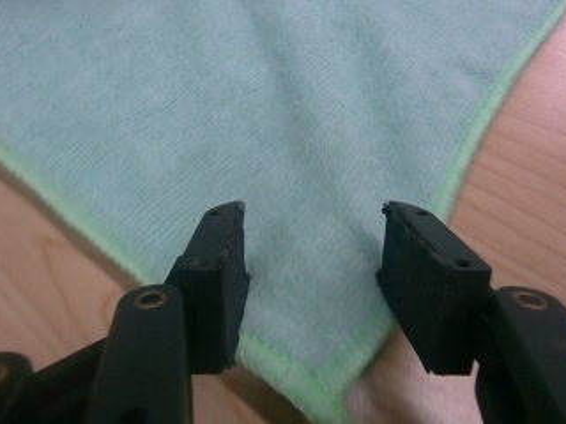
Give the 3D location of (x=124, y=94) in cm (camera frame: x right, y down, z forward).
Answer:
(-6.2, -4.6, 15.0)

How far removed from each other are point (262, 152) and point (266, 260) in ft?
0.142

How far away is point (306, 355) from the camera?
8.6 centimetres

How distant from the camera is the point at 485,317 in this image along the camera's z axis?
67 mm

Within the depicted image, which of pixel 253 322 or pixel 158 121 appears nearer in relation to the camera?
pixel 253 322

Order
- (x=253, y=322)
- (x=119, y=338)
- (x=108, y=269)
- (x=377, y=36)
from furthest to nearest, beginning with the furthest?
(x=377, y=36) > (x=108, y=269) > (x=253, y=322) > (x=119, y=338)

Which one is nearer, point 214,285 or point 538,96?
point 214,285

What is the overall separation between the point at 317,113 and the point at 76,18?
0.406 ft

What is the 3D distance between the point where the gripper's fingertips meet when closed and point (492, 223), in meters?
0.058

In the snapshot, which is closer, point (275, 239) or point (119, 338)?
point (119, 338)

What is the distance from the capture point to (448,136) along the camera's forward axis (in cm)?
13.9

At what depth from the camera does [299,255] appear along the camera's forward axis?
0.098 m

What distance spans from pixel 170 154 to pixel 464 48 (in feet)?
0.436

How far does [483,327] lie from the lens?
6.7 cm

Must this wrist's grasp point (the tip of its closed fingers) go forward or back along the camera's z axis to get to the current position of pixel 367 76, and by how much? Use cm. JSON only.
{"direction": "forward", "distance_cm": 4.3}

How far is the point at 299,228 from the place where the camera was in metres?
0.102

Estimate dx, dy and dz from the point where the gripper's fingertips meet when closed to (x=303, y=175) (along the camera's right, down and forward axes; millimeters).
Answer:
(-3, -17, 3)

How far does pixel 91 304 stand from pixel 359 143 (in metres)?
0.099

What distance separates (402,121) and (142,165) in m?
0.095

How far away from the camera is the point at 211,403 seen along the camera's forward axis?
0.093 metres

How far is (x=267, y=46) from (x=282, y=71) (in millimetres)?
17

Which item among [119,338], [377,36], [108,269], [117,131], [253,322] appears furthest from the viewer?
[377,36]

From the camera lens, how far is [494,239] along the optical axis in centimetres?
11.7

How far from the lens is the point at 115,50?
163 mm

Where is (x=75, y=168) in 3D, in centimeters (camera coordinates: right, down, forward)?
(-7.1, -1.5, 13.1)

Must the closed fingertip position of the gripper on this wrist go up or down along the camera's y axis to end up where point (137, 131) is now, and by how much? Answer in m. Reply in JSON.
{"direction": "up", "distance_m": 0.036}

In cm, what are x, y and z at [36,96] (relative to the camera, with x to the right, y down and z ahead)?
(-9.7, -4.6, 15.0)
